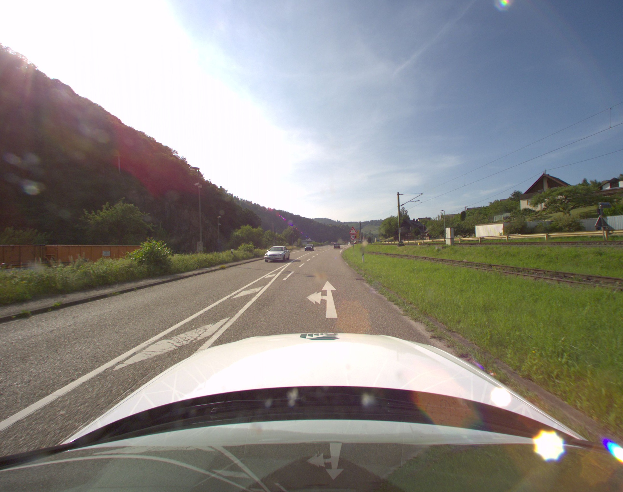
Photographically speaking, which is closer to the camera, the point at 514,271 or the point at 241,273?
the point at 514,271

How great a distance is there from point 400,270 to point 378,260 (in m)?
6.73

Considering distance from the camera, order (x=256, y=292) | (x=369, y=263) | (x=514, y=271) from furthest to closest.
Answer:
(x=369, y=263)
(x=514, y=271)
(x=256, y=292)

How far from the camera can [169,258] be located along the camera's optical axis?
39.5ft

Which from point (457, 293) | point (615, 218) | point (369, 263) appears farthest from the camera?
point (615, 218)

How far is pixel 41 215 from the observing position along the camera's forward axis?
61434 millimetres

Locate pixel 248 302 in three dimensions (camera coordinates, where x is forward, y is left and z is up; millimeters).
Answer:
(5859, 1703, -1424)

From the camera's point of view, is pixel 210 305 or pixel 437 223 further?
pixel 437 223

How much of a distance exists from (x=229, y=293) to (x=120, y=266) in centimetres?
631

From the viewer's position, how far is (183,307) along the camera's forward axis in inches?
217

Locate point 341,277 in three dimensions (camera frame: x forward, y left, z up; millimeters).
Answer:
(10194, -1143, -1421)

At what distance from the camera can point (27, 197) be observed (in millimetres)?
65632

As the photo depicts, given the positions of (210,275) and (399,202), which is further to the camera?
(399,202)

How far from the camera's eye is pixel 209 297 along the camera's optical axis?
256 inches

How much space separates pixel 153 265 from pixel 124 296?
5.24 metres

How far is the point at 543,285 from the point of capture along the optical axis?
550 cm

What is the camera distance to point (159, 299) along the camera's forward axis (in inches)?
244

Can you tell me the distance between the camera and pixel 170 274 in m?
11.0

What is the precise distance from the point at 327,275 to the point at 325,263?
6864mm

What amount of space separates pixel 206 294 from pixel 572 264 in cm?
1384

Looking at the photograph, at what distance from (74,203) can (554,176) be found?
449 feet

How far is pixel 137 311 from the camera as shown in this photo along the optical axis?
513 centimetres

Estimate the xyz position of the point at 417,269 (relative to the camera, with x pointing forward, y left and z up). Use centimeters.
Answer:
(1072, -467, -112)
